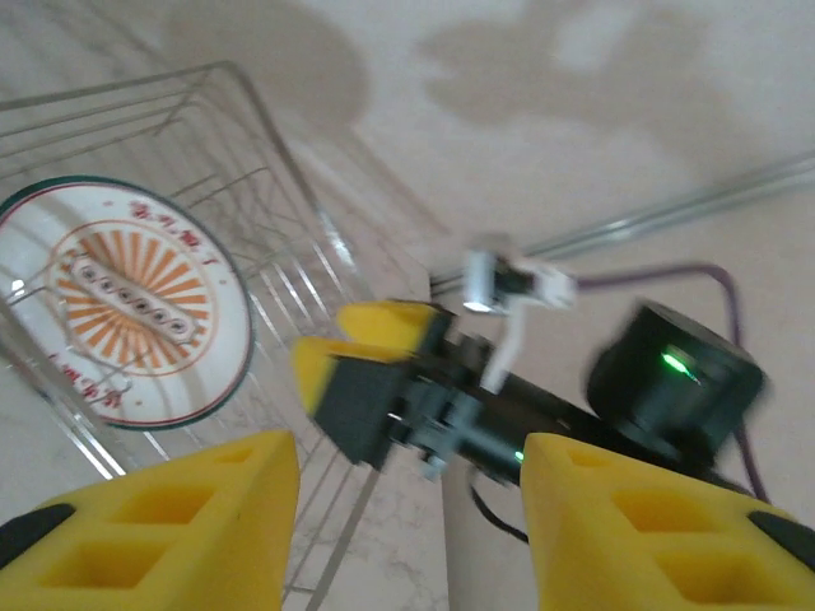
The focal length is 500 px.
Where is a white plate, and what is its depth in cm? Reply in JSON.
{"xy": [140, 312], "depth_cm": 33.1}
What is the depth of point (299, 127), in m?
0.628
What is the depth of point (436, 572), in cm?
73.4
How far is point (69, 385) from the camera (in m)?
0.347
